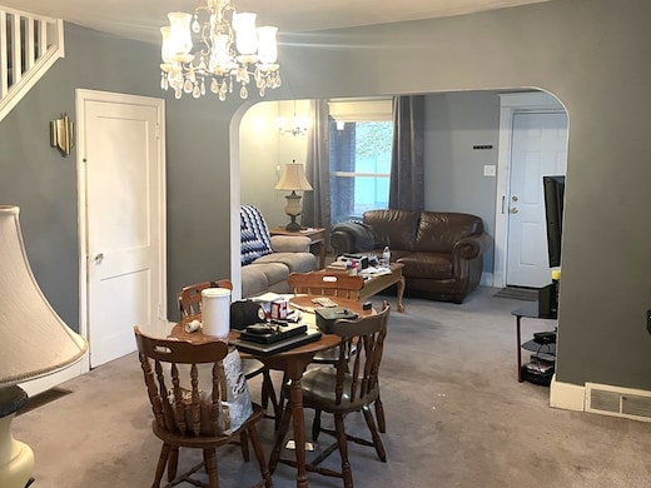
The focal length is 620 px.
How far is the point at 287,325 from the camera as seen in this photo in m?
2.81

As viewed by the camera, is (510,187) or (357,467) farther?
(510,187)

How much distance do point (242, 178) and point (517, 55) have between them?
14.2 ft

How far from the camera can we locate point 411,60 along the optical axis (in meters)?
4.01

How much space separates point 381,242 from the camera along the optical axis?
23.4ft

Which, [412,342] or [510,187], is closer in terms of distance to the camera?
[412,342]

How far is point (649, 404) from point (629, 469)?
26.2 inches

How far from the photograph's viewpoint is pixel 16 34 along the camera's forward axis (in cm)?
368

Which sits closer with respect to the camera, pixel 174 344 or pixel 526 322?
pixel 174 344

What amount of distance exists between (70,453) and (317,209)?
5.02 metres

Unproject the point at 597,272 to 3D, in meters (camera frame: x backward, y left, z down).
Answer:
(-3.68, -1.58, 0.16)

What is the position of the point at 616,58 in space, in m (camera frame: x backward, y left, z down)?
(-3.50, -1.62, -1.04)

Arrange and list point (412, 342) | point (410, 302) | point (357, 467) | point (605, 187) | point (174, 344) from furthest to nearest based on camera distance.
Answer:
point (410, 302), point (412, 342), point (605, 187), point (357, 467), point (174, 344)

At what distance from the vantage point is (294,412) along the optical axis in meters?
2.66

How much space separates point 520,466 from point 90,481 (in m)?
2.06

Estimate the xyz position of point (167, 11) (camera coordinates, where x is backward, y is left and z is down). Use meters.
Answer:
(-3.76, 0.98, -1.44)

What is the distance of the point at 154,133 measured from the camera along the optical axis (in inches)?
188

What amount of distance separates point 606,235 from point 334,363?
68.5 inches

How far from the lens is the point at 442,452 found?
3244mm

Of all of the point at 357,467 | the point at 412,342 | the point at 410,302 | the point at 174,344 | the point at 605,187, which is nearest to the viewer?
the point at 174,344

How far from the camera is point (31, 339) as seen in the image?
1136 millimetres

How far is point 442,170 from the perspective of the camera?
23.8 ft

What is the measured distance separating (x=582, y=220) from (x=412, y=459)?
5.57ft
